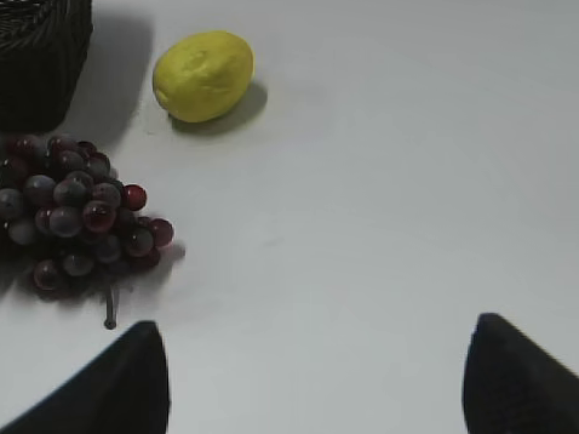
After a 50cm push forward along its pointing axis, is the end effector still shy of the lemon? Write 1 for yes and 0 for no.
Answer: 0
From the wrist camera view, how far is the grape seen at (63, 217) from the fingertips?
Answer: 25.0cm
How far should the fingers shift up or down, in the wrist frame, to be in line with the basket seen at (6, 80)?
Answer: 0.8cm up
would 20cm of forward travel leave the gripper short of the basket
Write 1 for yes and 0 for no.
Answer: 1
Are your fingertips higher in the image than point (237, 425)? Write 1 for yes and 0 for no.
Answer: 1
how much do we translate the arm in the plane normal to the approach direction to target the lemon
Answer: 7.7cm to the left and 0.6cm up
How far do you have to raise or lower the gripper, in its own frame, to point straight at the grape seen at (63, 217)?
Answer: 4.8cm down
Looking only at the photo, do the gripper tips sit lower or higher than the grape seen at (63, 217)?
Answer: lower
